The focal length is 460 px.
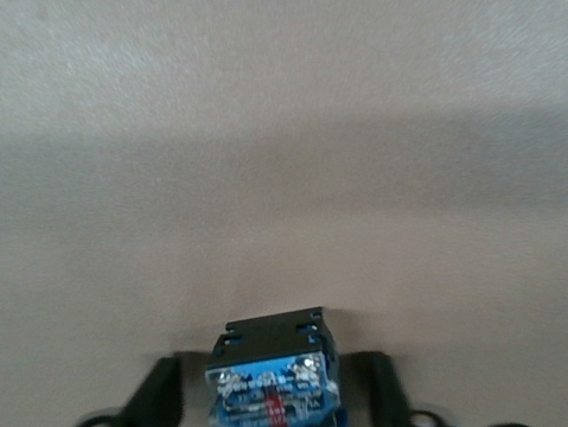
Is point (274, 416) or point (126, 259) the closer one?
point (274, 416)

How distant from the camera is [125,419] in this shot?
0.397ft

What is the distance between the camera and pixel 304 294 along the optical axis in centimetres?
14.5

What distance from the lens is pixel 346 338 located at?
0.482ft

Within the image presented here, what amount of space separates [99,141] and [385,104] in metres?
0.085

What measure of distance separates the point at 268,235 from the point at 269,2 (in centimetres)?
6.7

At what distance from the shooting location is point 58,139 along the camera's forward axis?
13.9 centimetres

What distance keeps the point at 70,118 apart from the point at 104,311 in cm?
6.1

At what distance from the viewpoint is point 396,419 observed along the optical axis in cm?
11.6

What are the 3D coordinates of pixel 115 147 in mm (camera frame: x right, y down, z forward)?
(-50, -20, 138)

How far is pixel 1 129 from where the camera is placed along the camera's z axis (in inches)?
5.47

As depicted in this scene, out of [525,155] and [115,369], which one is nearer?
[525,155]

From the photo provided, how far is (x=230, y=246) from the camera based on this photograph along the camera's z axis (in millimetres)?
143

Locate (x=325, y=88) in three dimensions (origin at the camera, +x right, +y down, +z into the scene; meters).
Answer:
(0.012, -0.036, 0.130)

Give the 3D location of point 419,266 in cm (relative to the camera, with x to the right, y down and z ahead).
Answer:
(4.2, 1.6, 14.0)

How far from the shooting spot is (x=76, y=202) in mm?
143

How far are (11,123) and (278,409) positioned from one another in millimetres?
113

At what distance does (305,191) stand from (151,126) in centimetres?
4.9

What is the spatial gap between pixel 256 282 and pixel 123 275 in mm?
42

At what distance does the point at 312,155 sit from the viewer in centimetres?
13.5
